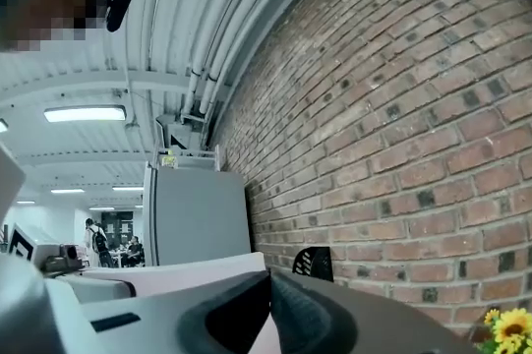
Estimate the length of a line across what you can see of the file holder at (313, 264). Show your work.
Actual size ≈ 12.5 cm
Edge pixels: (296, 256), (332, 265)
Apparent size = √((332 - 296)² + (265 - 256)²) = 37 px
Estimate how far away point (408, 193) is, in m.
0.280
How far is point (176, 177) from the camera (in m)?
0.685
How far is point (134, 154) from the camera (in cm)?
229.6
